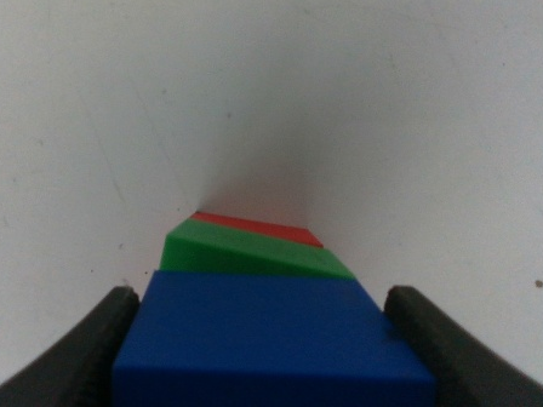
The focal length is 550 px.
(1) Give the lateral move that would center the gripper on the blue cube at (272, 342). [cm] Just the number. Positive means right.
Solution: 0.3
